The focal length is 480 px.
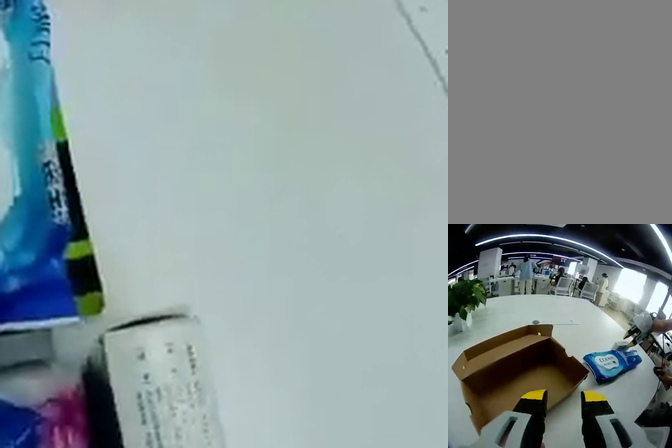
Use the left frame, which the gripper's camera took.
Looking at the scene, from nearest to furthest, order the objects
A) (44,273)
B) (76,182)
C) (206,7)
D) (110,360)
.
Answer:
(110,360) → (44,273) → (76,182) → (206,7)

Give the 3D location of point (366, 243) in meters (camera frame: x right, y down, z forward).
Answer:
(0.070, 0.007, 0.231)

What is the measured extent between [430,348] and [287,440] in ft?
0.303

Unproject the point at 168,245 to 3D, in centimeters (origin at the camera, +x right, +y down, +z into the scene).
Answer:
(-2.3, 0.9, 19.9)

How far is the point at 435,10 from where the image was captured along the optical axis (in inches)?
13.18

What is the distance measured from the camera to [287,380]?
0.194 meters

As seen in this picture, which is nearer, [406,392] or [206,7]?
[406,392]

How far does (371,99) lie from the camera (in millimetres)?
268

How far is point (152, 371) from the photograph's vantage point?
120 millimetres

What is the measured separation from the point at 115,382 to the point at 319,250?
0.425ft

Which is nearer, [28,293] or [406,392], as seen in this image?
[28,293]

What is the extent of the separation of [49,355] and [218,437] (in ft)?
0.268

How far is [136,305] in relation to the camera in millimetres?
186

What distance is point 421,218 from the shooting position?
0.249 metres

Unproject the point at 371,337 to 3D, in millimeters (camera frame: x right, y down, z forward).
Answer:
(70, 50, 214)

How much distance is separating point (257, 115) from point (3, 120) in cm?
12.3

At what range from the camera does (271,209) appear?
0.722 ft

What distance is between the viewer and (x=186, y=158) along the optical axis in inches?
8.51

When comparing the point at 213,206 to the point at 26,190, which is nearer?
the point at 26,190

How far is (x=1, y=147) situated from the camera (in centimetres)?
15.5

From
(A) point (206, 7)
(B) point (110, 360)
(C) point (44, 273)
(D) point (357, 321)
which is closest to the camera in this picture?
(B) point (110, 360)

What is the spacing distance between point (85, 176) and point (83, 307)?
0.058 metres

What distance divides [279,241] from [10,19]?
0.153 meters
